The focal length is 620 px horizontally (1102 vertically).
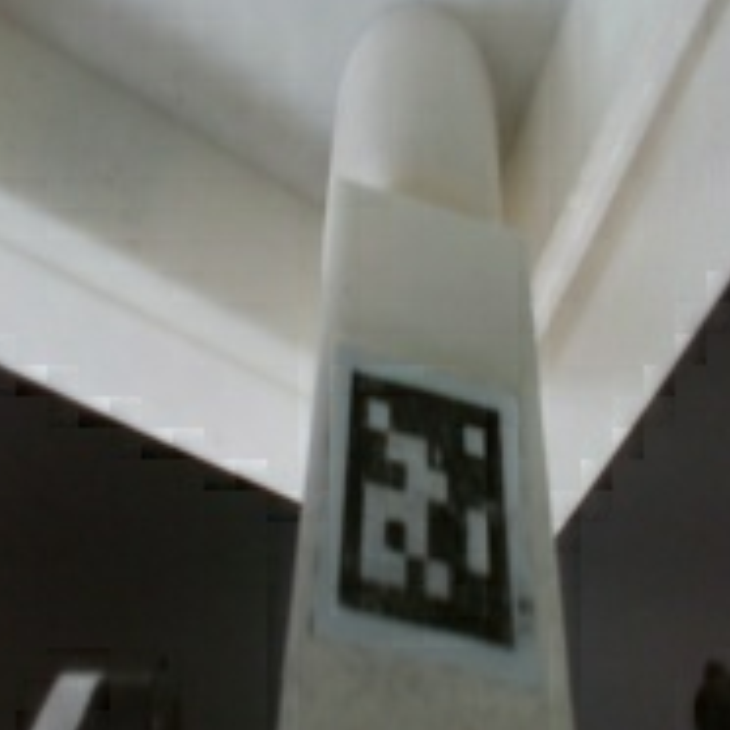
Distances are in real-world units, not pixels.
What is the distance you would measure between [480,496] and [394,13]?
6.0 cm

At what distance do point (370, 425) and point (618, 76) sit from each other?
0.176ft

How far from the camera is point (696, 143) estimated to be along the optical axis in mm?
94

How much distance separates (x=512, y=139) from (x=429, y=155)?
31 millimetres

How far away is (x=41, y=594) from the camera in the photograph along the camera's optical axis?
0.228m

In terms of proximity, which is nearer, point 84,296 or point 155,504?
point 84,296

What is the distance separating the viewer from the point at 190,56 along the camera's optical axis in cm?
12.3

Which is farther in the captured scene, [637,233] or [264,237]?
[264,237]

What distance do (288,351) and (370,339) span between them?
41mm

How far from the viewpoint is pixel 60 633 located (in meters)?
0.241

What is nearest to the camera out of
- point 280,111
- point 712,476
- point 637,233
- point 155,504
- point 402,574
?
point 402,574

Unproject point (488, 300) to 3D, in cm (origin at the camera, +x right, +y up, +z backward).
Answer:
(1.8, 0.5, -8.8)

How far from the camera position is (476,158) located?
10.5 cm

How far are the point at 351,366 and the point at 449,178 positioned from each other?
0.099ft

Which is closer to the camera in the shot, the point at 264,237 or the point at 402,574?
the point at 402,574

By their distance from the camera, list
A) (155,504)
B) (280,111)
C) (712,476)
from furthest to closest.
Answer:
(155,504), (712,476), (280,111)

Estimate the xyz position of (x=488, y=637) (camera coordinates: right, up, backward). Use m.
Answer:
(0.014, -0.018, -0.070)

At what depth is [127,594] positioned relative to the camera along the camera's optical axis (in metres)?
0.224

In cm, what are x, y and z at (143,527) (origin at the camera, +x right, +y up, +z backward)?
(-7.2, -3.0, -20.5)

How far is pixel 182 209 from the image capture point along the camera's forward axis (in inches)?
4.76

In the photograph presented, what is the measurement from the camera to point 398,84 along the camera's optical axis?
107 mm

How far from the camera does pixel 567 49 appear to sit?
0.365 ft

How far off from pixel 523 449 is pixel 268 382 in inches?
2.39
